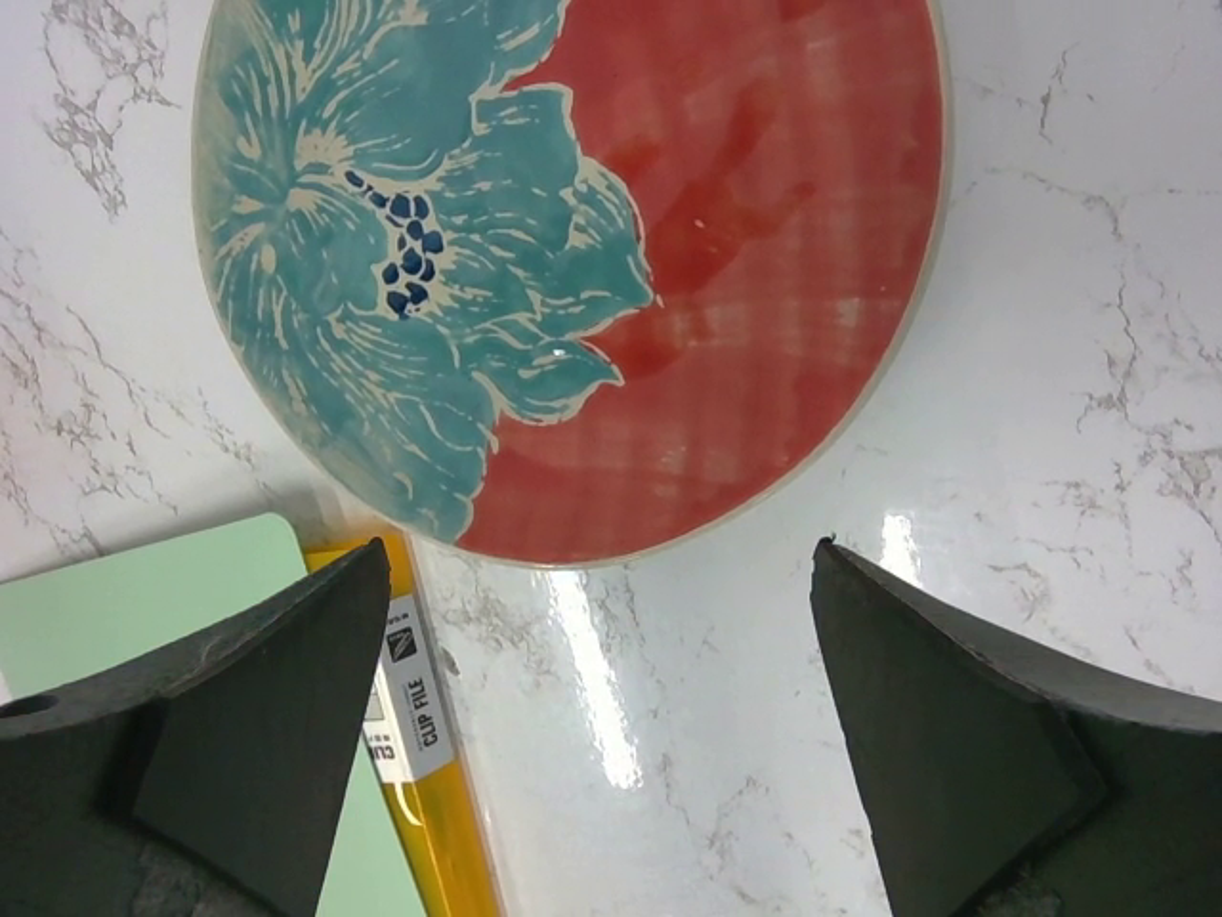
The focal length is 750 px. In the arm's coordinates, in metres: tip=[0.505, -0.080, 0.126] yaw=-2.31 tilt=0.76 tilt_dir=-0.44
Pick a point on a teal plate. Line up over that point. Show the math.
Teal plate: at (573, 266)
Where the gripper would land: (658, 504)
Error right in the picture ≈ -0.027 m
Error up in the picture ≈ 0.066 m
Picture right, in the arm's axes = (cos(yaw), sin(yaw)) = (cos(-2.31), sin(-2.31)) = (-0.674, -0.739)
Picture up, in the arm's axes = (-sin(yaw), cos(yaw)) = (0.739, -0.674)
Move = error right · picture right + error up · picture up = -0.027 · (-0.674, -0.739) + 0.066 · (0.739, -0.674) = (0.067, -0.025) m
Goal = tip + move = (0.505, -0.080) + (0.067, -0.025) = (0.572, -0.105) m
Length of the move = √(0.067² + (-0.025)²) = 0.072 m
Lined up before the move (within 0.02 m)? 0.072 ≥ 0.02, so no
